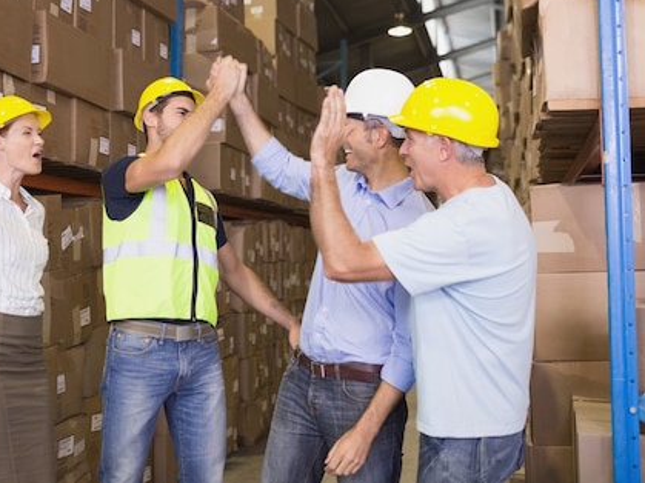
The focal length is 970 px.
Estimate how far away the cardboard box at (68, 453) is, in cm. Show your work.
Edge pixels: (71, 417), (71, 482)
Real size ~ 28.4 cm
Size in the image = 482 - 417 = 65 px
Distance from the camera = focal length * real size / size in the image = 970 * 28.4 / 65 = 423.8 cm
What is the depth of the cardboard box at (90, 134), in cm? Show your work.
Edge pixels: (89, 103), (89, 168)
Real size ~ 30.0 cm
Size in the image = 168 - 103 = 65 px
Distance from the camera = focal length * real size / size in the image = 970 * 30.0 / 65 = 447.7 cm
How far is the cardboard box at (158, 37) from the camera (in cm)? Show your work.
Edge pixels: (159, 17), (158, 69)
Real size ~ 29.3 cm
Size in the image = sqrt((159 - 158)**2 + (69 - 17)**2) = 52 px
Distance from the camera = focal length * real size / size in the image = 970 * 29.3 / 52 = 546.6 cm
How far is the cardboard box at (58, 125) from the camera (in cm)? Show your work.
Edge pixels: (45, 87), (67, 162)
Real size ~ 34.1 cm
Size in the image = sqrt((67 - 45)**2 + (162 - 87)**2) = 78 px
Distance from the camera = focal length * real size / size in the image = 970 * 34.1 / 78 = 424.1 cm
